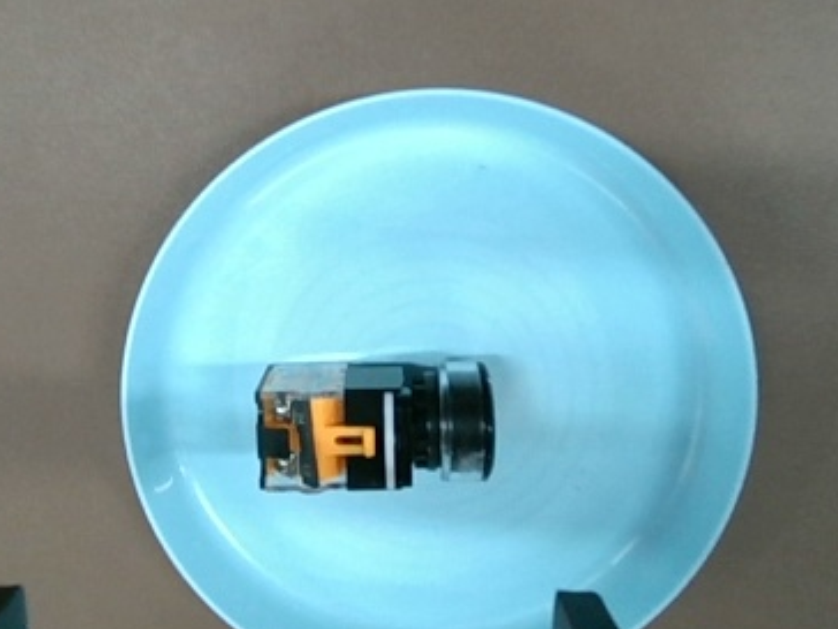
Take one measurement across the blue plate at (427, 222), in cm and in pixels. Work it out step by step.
True size: about 18.4 cm
Opposite edges: (157, 535), (717, 248)
Size in pixels = sqrt((717 - 157)^2 + (535 - 248)^2) = 629 px
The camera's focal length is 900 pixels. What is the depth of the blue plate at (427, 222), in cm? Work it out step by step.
Depth = focal length * true size / size in pixels = 900 * 18.4 / 629 = 26.3 cm
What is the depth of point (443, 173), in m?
0.259
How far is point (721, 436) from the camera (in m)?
0.263
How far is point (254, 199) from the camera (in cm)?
26.0
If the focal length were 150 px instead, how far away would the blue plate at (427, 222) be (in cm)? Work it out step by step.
Depth = focal length * true size / size in pixels = 150 * 18.4 / 629 = 4.4 cm
